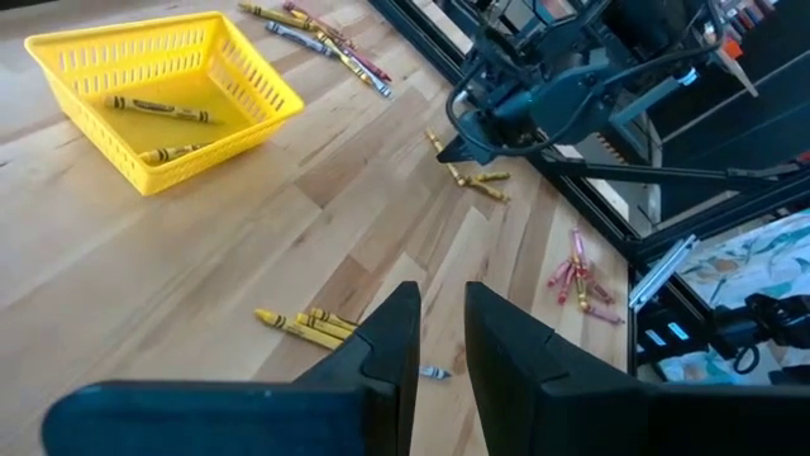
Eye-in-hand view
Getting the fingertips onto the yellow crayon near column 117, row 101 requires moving 236 millimeters left, 42 millimeters up and 232 millimeters forward.
